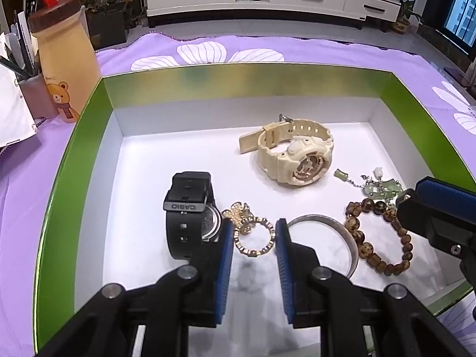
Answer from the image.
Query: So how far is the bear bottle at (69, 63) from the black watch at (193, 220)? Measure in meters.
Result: 0.223 m.
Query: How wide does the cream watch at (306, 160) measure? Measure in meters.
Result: 0.079 m.
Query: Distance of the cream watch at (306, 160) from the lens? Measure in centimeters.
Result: 18.8 cm.
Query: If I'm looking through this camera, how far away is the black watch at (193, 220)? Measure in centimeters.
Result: 11.7 cm.
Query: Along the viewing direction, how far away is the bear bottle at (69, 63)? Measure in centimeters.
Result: 19.3 cm.
